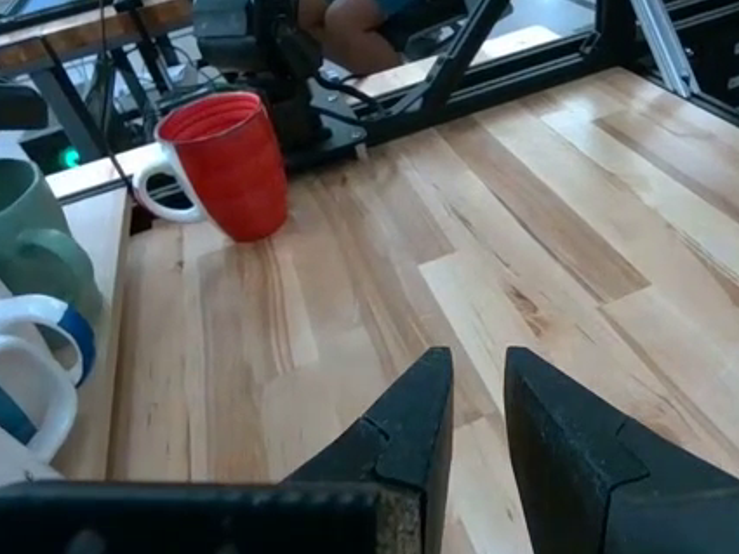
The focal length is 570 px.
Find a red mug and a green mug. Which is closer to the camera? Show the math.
Red mug: at (218, 141), depth: about 42.1 cm
Green mug: at (6, 216), depth: about 29.4 cm
Depths: 29.4 < 42.1
Closer: green mug
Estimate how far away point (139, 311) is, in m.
0.44
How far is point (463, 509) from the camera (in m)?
0.28
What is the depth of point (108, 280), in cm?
39.9
